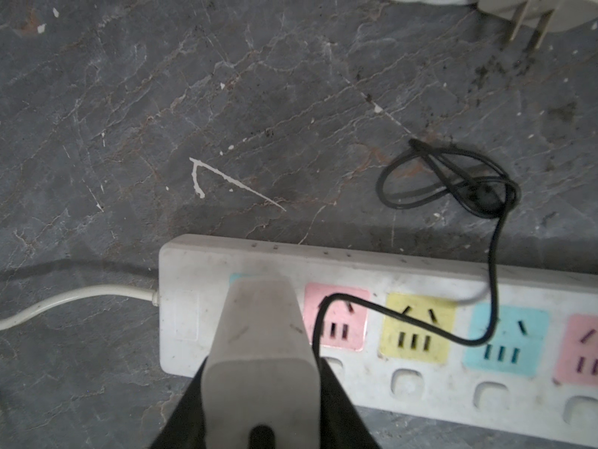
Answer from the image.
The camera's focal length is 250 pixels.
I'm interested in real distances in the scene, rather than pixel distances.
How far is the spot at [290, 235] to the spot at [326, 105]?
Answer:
~7.7 centimeters
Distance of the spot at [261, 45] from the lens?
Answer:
Depth: 14.7 centimeters.
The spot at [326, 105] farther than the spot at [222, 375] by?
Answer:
About 8.8 centimeters further away.
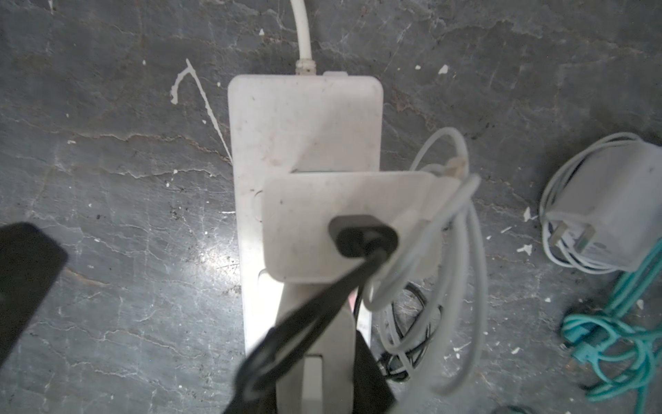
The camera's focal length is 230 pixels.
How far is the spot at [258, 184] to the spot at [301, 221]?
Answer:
~6.4 centimeters
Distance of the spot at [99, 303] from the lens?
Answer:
Depth: 16.3 centimeters.
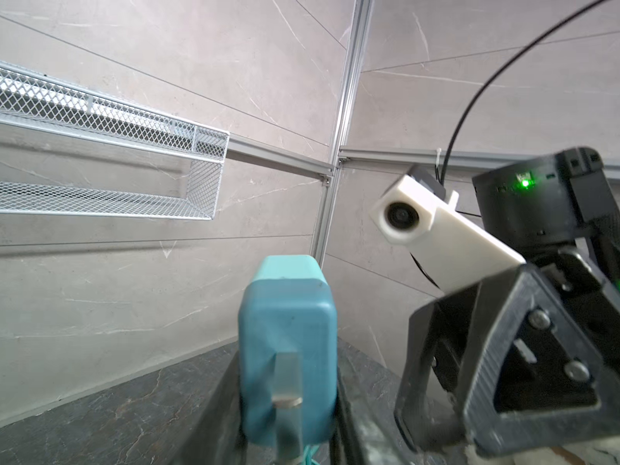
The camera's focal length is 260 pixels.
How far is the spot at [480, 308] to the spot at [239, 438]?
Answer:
~12.1 centimeters
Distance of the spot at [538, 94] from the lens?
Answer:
Depth: 51.2 centimeters.
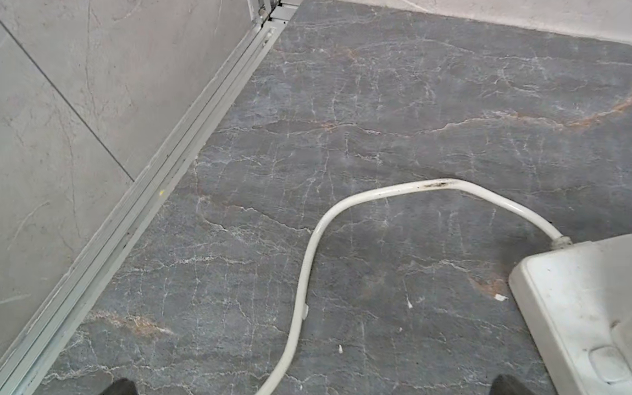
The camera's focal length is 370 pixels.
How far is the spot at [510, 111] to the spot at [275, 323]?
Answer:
~25.7 centimeters
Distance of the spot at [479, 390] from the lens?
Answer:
Depth: 21.9 centimeters.
